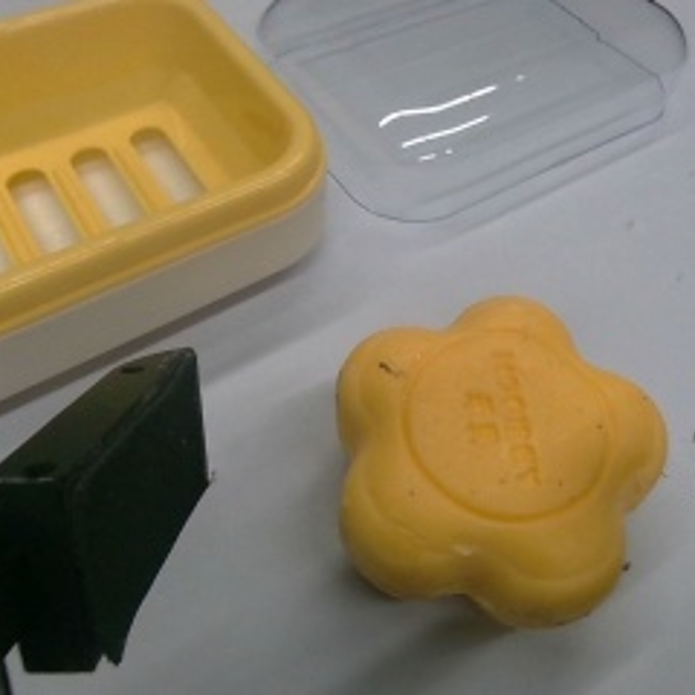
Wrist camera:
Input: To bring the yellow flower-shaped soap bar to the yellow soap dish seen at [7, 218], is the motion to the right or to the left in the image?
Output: Left
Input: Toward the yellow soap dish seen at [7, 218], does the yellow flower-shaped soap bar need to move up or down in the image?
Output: Up
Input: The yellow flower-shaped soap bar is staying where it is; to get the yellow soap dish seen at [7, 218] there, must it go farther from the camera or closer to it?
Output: Closer
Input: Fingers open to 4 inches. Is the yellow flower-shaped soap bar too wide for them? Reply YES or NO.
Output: NO
